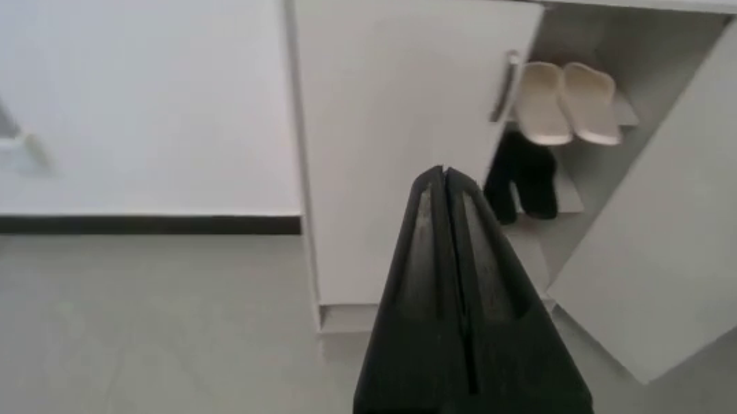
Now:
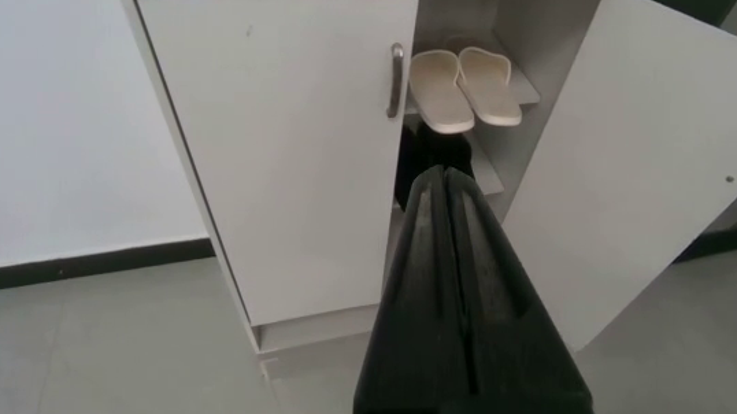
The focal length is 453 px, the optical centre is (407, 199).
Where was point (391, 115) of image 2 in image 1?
[492, 120]
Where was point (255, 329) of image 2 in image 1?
[321, 308]
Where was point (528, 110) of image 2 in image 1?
[626, 131]
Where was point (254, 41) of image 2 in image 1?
[381, 36]
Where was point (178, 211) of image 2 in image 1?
[265, 188]
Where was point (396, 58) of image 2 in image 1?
[510, 64]
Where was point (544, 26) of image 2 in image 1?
[656, 49]
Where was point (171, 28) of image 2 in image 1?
[313, 17]
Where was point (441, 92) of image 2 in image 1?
[539, 105]
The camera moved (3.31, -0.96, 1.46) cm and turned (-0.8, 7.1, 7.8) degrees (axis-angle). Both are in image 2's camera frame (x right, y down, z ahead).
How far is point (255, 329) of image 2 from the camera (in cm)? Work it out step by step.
Same point in image 1: (321, 308)
Lens distortion: small
With the camera's turn undone = (321, 308) rotated by (0.8, -7.1, -7.8) degrees = (278, 319)
Disparity in x = 278 - 255 = 23 px
Pixels from centre = 278 - 407 = -129 px
Depth = (focal length · move right - pixels from centre · move ahead) / disparity = (453 · 3.31 - (-129) · 1.46) / 23 = (1499.43 - (-188.34)) / 23 = 1687.77 / 23 = 73.4 cm
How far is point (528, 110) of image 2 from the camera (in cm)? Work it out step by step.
Same point in image 1: (626, 131)
Lens distortion: small
With the camera's turn undone = (626, 131) rotated by (0.8, -7.1, -7.8) degrees = (550, 104)
Disparity in x = 550 - 528 = 22 px
Pixels from centre = 550 - 407 = 143 px
Depth = (focal length · move right - pixels from centre · move ahead) / disparity = (453 · 3.31 - 143 · 1.46) / 22 = (1499.43 - 208.78) / 22 = 1290.65 / 22 = 58.7 cm
